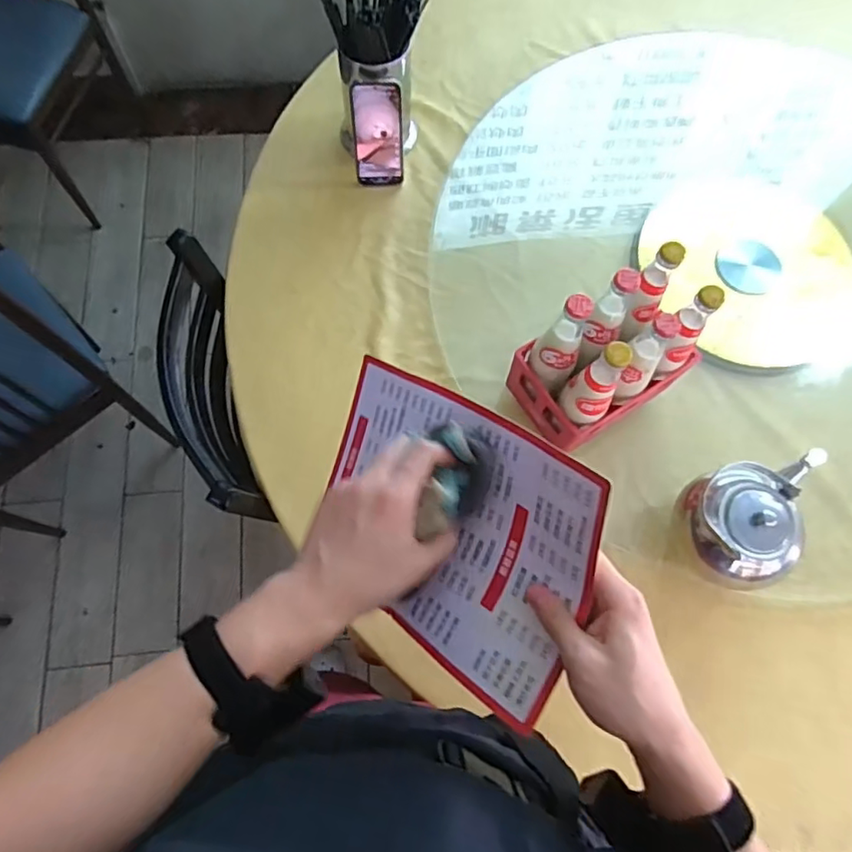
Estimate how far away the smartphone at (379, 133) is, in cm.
89.3
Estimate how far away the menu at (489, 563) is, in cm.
47.5
